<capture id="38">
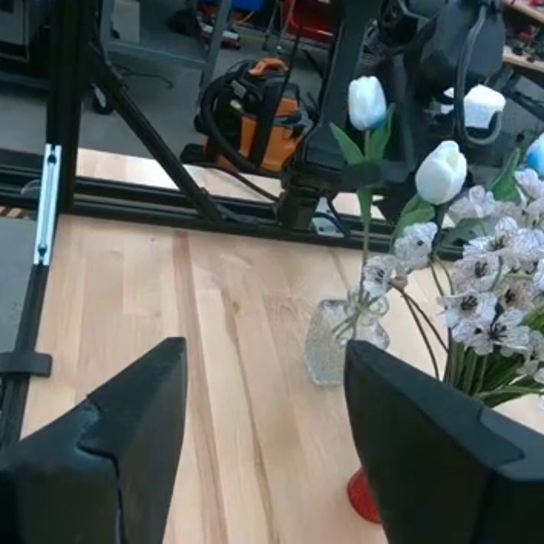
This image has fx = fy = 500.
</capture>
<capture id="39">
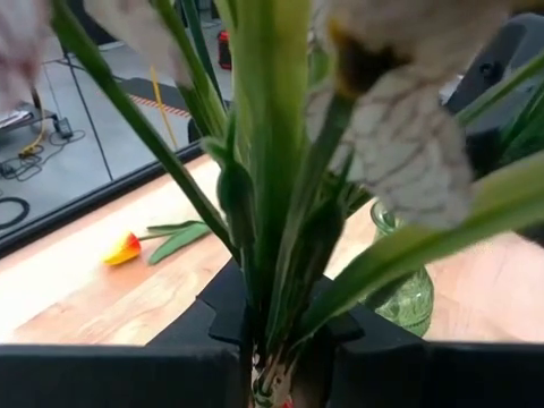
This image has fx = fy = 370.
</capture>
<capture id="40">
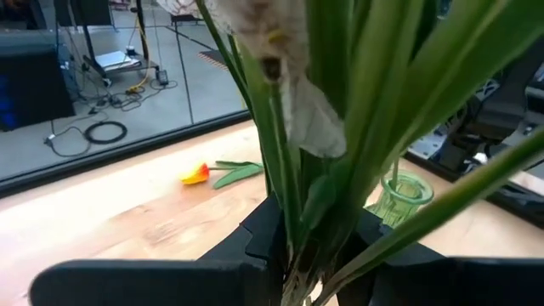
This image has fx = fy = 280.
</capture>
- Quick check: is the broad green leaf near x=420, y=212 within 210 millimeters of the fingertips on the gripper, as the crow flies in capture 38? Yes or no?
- No
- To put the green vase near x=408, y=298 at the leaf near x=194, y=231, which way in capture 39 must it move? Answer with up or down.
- Up
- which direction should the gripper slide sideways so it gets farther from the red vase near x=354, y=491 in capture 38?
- Left
